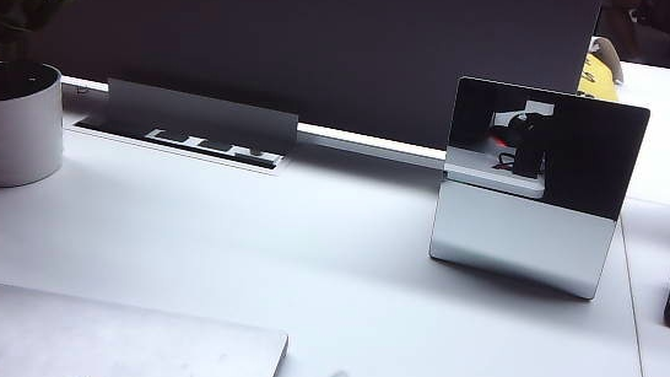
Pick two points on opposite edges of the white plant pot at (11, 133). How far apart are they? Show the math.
Real size ≈ 17.0 cm
Edges: (13, 65), (13, 186)
Size in the image = 186 − 65 = 121 px
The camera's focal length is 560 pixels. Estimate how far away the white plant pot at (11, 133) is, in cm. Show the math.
Distance = focal length × real size / size in the image = 560 × 17.0 / 121 = 78.7 cm
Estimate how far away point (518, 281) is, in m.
0.677
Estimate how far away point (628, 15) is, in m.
3.500
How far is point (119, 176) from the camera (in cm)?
82.8
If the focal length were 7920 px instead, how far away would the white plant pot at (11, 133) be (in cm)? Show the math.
Distance = focal length × real size / size in the image = 7920 × 17.0 / 121 = 1112.7 cm
